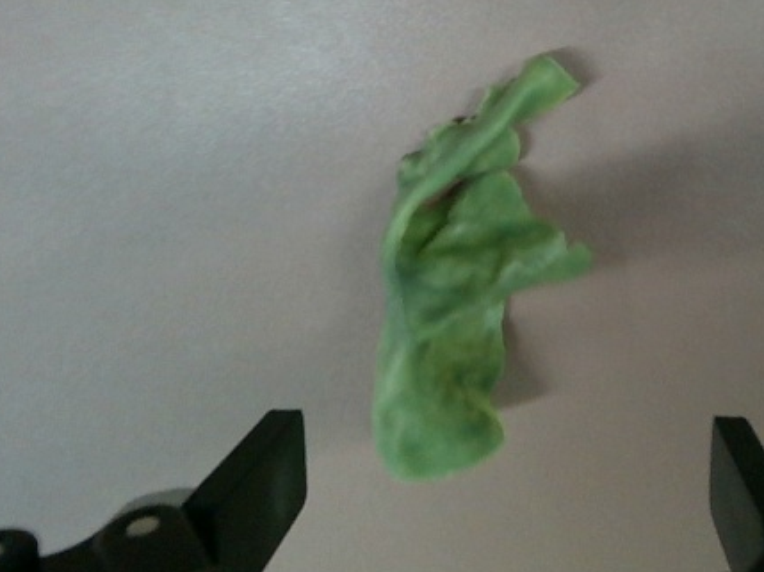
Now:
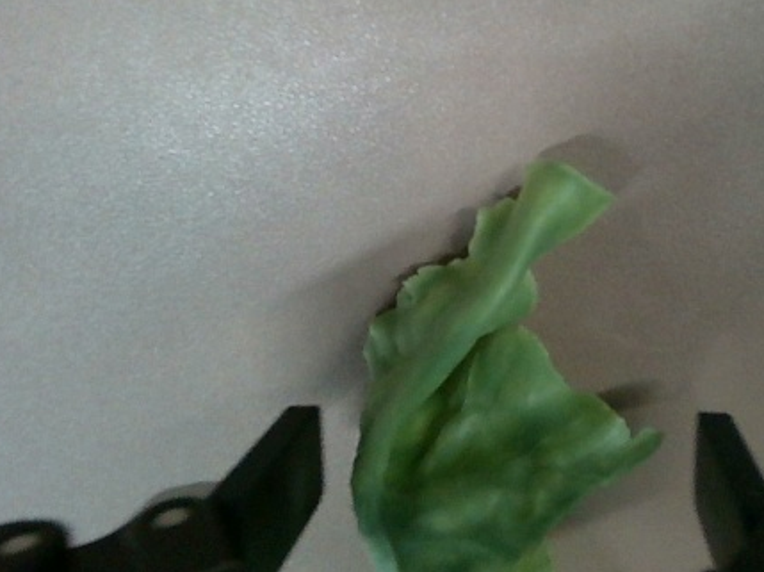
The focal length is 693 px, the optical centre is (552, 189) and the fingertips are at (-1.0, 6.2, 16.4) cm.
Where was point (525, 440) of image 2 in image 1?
[496, 240]
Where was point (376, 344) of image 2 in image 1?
[403, 171]
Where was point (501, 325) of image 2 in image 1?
[490, 167]
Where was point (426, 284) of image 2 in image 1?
[442, 132]
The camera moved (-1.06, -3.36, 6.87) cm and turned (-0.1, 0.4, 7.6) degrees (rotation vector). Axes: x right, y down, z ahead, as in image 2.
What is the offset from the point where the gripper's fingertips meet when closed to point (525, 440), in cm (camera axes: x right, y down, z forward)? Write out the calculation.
Same point in image 1: (496, 240)
Lens distortion: small
Without the rotation = (496, 240) rotated by (0.1, -0.4, -7.6) degrees = (498, 246)
Disparity in y = 246 − 440 = -194 px
Pixels from centre = 246 − 189 = 57 px
Depth = (focal length × move down − pixels from centre × move ahead) / disparity = (693 × (-3.36) − 57 × 6.87) / (-194) = (-2328.48 − 391.59) / (-194) = -2720.07 / (-194) = 14.0 cm
Right of the camera = (x − centre x) × depth / focal length = (525 − 552) × 14.0 / 693 = -0.5 cm
Down from the camera = (y − centre y) × depth / focal length = (440 − 189) × 14.0 / 693 = 5.1 cm
Offset = (right, down, depth) − fingertips = (-0.5, 5.1, 14.0) − (-1.0, 6.2, 16.4) = (0.5, -1.1, -2.4) cm
Is that point where the fingertips would close? maybe
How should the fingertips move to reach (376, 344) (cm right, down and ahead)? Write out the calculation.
Same point in image 1: (403, 171)
Lens distortion: small
Without the rotation = (403, 171) rotated by (0.1, -0.4, -7.6) degrees = (397, 190)
Disparity in y = 190 − 344 = -154 px
Pixels from centre = 190 − 189 = 1 px
Depth = (focal length × move down − pixels from centre × move ahead) / disparity = (693 × (-3.36) − 1 × 6.87) / (-154) = (-2328.48 − 6.87) / (-154) = -2335.35 / (-154) = 15.2 cm
Right of the camera = (x − centre x) × depth / focal length = (376 − 552) × 15.2 / 693 = -3.9 cm
Down from the camera = (y − centre y) × depth / focal length = (344 − 189) × 15.2 / 693 = 3.4 cm
Offset = (right, down, depth) − fingertips = (-3.9, 3.4, 15.2) − (-1.0, 6.2, 16.4) = (-2.9, -2.8, -1.2) cm
Is that point where the fingertips would close? no
